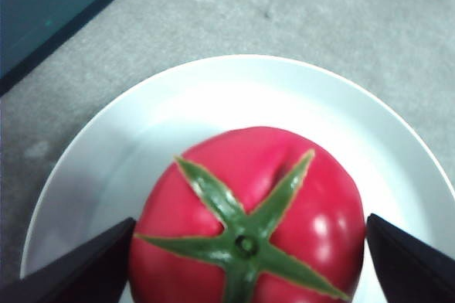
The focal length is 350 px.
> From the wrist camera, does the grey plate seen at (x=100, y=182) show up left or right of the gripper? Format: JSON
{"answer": "left"}
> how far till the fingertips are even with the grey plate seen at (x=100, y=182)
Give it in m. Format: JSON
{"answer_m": 0.036}
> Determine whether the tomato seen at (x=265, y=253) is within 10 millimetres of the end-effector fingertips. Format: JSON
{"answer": false}
